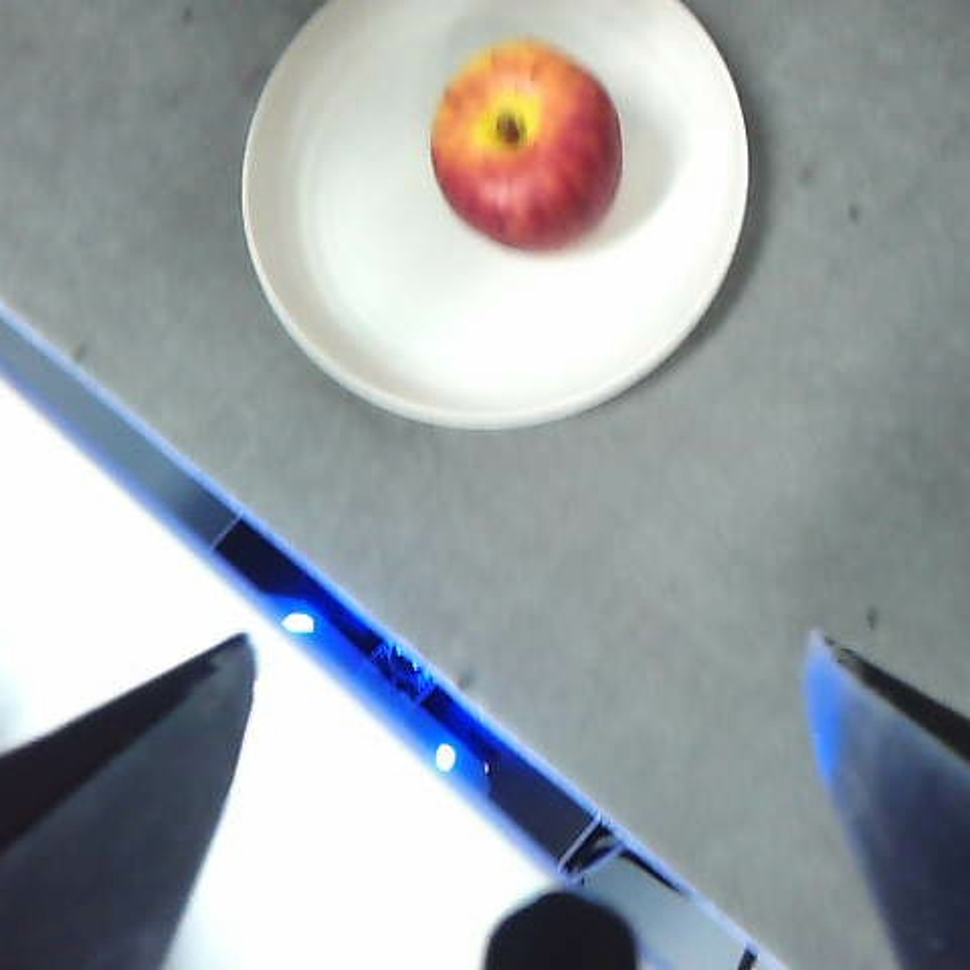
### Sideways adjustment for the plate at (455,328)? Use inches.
Left 1.5 in.

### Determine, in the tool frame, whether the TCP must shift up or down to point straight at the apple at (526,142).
Up.

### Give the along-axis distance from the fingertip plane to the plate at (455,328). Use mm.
257 mm.

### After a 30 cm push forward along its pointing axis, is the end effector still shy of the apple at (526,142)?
No.

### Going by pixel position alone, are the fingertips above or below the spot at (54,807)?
Above.

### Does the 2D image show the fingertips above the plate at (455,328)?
No.

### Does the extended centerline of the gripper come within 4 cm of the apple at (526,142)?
No.

